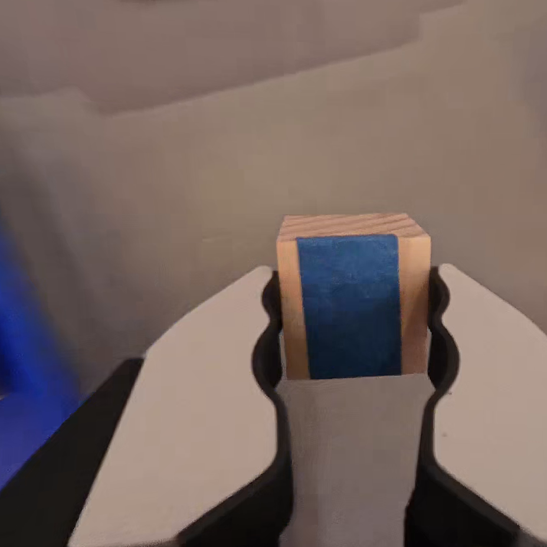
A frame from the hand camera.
[INFO] distance from camera to point (81, 303): 27 cm.
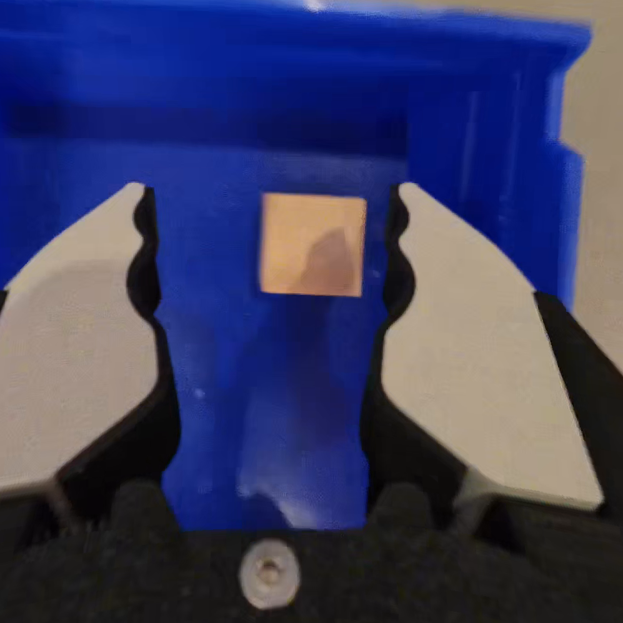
[INFO] distance from camera to point (530, 242): 16 cm.
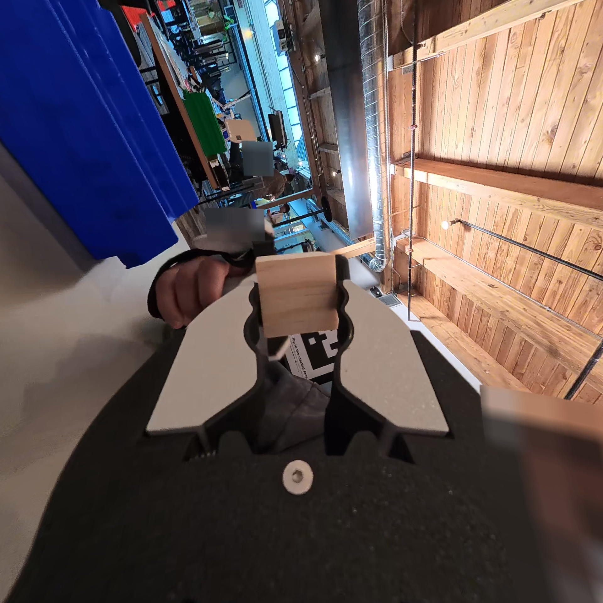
[INFO] distance from camera to point (97, 255): 29 cm.
